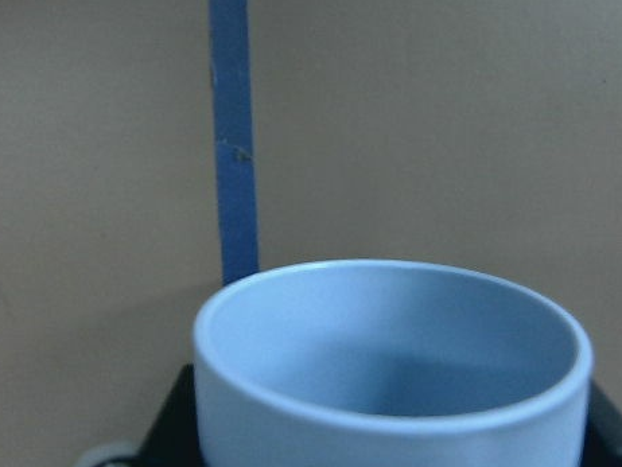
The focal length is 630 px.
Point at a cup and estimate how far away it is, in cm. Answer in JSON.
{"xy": [348, 368], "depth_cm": 15.0}
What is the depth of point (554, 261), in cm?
18.4
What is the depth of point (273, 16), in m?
0.166
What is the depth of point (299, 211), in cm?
17.1
